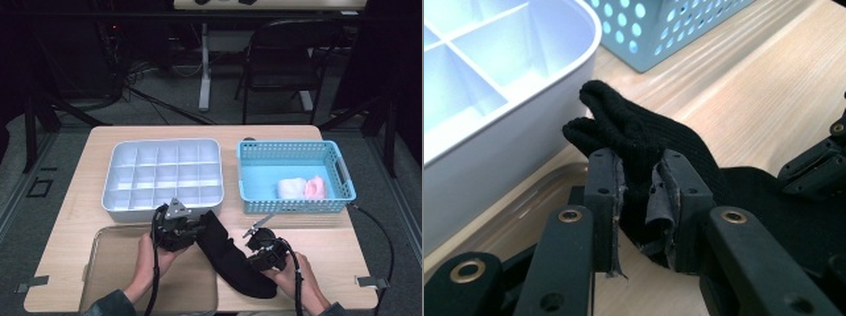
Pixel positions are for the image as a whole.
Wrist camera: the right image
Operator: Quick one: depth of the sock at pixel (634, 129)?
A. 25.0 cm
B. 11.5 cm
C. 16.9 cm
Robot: B
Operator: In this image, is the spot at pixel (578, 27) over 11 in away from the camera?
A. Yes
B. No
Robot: B
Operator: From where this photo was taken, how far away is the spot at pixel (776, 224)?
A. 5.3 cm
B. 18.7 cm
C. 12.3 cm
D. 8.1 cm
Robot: B
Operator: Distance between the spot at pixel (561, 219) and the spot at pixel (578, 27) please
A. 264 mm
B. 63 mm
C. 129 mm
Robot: C
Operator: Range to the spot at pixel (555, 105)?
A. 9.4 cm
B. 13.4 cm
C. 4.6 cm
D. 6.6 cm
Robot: B
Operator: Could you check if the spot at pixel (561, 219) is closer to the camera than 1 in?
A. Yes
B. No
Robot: B
